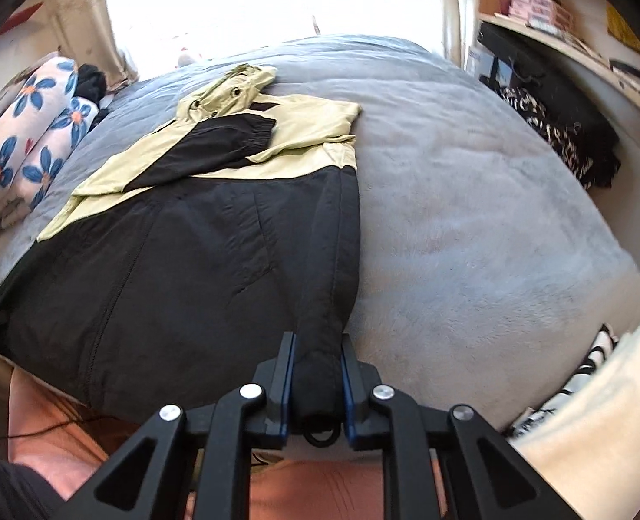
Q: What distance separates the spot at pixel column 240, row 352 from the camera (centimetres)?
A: about 18.4 centimetres
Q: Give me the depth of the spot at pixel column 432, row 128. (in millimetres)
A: about 395 millimetres
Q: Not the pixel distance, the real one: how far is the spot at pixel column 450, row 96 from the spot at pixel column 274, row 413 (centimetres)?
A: about 68.2 centimetres
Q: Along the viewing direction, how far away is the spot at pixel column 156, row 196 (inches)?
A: about 13.5 inches
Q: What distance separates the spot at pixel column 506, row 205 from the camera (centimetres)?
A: about 27.7 centimetres
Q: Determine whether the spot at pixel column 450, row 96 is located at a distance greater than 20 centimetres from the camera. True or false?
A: true
